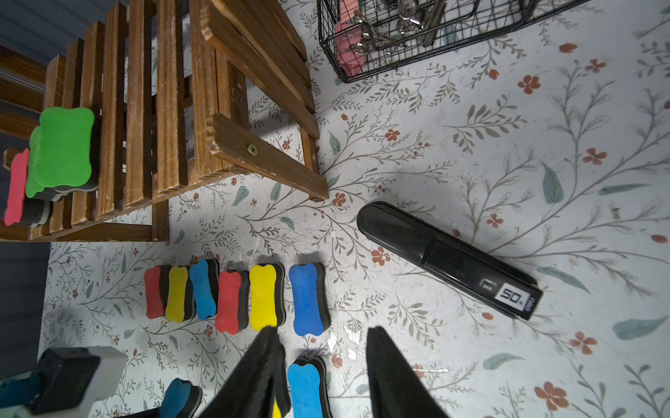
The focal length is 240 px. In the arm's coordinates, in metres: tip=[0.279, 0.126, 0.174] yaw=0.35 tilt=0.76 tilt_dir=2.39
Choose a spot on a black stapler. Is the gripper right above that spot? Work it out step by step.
Black stapler: at (446, 260)
Going straight down, the gripper lands at: (388, 287)
Offset right in the image ~ 0.054 m
Offset up in the image ~ 0.027 m
Image right, in the arm's axes = (cos(yaw), sin(yaw)) = (cos(0.35), sin(0.35)) = (0.939, 0.343)
Image up, in the arm's axes = (-sin(yaw), cos(yaw)) = (-0.343, 0.939)
Move = offset right * image right + offset up * image up = 0.054 * (0.939, 0.343) + 0.027 * (-0.343, 0.939) = (0.041, 0.044) m
New position = tip + move = (0.279, 0.126) + (0.041, 0.044) = (0.320, 0.170) m
Distance to move = sqrt(0.041**2 + 0.044**2) = 0.060 m
Lined up (within 0.02 m)? 0.060 >= 0.02, so no
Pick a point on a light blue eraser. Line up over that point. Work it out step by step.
Light blue eraser: at (304, 391)
Going straight down, the gripper lands at: (388, 287)
Offset right in the image ~ -0.088 m
Offset up in the image ~ -0.100 m
Image right, in the arm's axes = (cos(yaw), sin(yaw)) = (cos(0.35), sin(0.35)) = (0.939, 0.343)
Image up, in the arm's axes = (-sin(yaw), cos(yaw)) = (-0.343, 0.939)
Move = offset right * image right + offset up * image up = -0.088 * (0.939, 0.343) + (-0.100) * (-0.343, 0.939) = (-0.048, -0.124) m
New position = tip + move = (0.279, 0.126) + (-0.048, -0.124) = (0.231, 0.002) m
Distance to move = sqrt((-0.048)**2 + (-0.124)**2) = 0.133 m
Lined up to begin with (within 0.02 m)? 0.133 >= 0.02, so no
